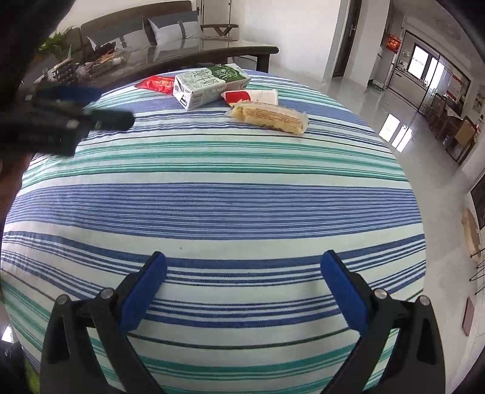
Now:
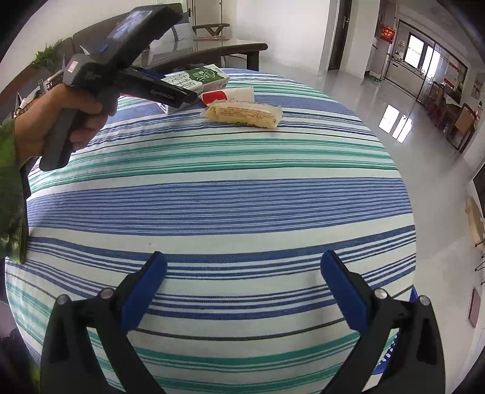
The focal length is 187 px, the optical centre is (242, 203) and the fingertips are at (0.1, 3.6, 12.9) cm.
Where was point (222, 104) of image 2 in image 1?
[248, 104]
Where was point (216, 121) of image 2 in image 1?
[242, 122]
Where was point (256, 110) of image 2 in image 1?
[284, 115]
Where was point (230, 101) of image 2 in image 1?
[256, 102]
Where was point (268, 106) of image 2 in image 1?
[295, 111]
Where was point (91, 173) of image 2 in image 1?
[103, 166]
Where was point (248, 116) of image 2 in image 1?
[276, 120]
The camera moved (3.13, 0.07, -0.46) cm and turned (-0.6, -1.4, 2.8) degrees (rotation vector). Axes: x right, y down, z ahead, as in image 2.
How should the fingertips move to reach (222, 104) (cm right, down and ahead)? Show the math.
In image 1: (248, 104)
Lens distortion: too large to triangulate
Depth ≈ 20.5 cm
Right of the camera ≈ -2.4 cm
Down from the camera ≈ -12.2 cm
Offset = (right, down, depth) − fingertips = (-2.4, -12.2, 20.5) − (0.1, 3.6, 12.9) = (-2.5, -15.8, 7.6) cm
Would the fingertips close on that exact spot? no
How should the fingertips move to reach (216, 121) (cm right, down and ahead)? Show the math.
In image 1: (242, 122)
Lens distortion: small
Corrected for the turn = (242, 122) rotated by (0.6, 1.4, -2.8) degrees = (243, 120)
Shift in x = 243 − 216 = 27 px
Pixels from centre = 243 − 242 = 1 px
Depth = (focal length × move right − pixels from centre × move ahead) ÷ shift = (187 × 3.13 − 1 × (-0.46)) ÷ 27 = (585.31 − (-0.46)) ÷ 27 = 585.77 ÷ 27 = 21.7 cm
Right of the camera ≈ -3.2 cm
Down from the camera ≈ -10.3 cm
Offset = (right, down, depth) − fingertips = (-3.2, -10.3, 21.7) − (0.1, 3.6, 12.9) = (-3.3, -13.9, 8.8) cm
Would the fingertips close on that exact spot? no
